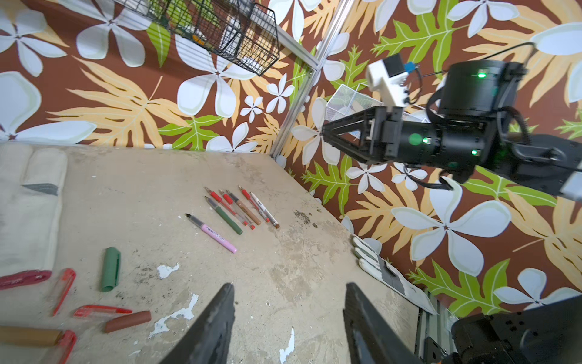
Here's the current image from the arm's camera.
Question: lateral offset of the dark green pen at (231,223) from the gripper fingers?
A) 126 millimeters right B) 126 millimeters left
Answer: B

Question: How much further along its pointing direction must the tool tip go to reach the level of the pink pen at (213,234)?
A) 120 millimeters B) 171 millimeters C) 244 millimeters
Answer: C

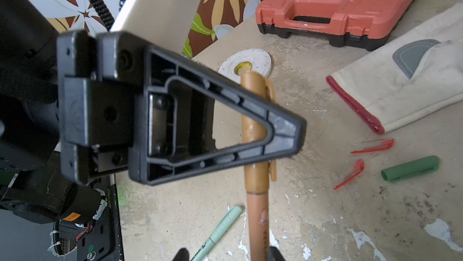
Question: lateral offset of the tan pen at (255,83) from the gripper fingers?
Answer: 14 millimeters right

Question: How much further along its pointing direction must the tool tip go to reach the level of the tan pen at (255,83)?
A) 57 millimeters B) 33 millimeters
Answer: B

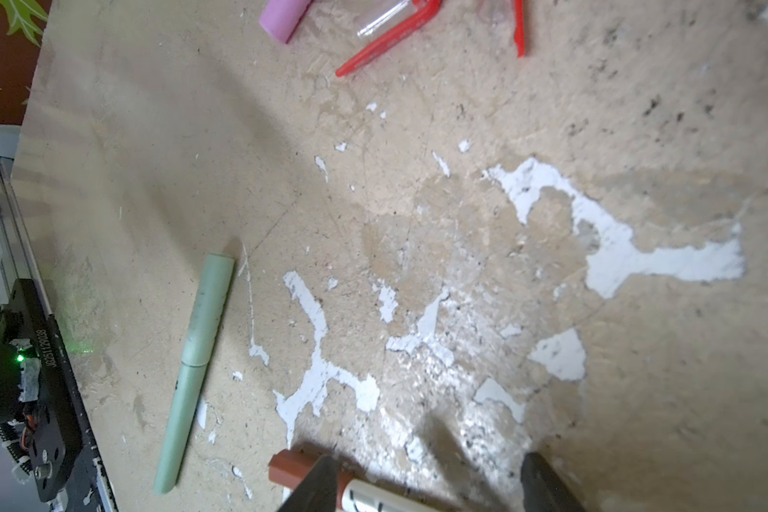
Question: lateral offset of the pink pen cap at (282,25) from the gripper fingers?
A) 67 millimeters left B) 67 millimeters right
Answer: A

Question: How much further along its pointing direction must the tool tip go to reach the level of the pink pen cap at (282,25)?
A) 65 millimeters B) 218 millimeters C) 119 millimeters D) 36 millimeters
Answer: C

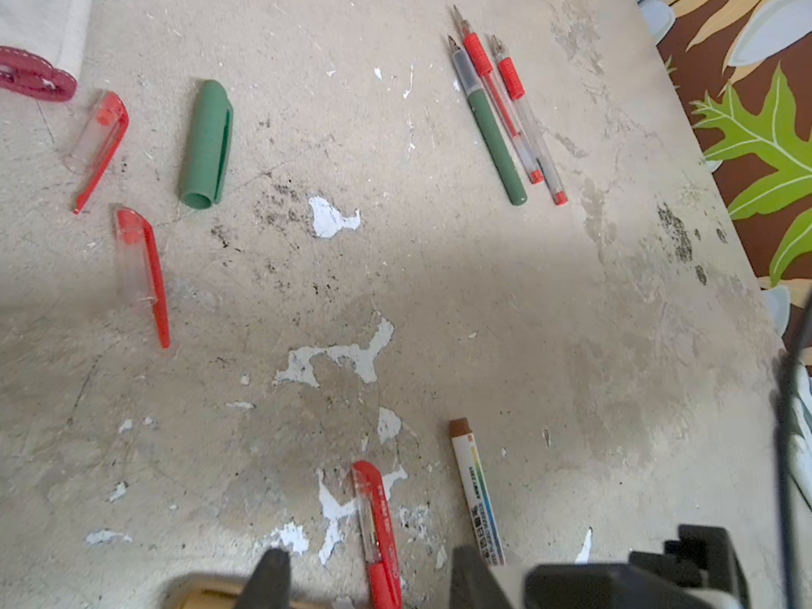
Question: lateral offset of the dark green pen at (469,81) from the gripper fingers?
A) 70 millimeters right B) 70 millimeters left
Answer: A

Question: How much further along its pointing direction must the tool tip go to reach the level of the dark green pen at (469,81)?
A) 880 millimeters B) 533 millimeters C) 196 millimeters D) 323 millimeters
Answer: D

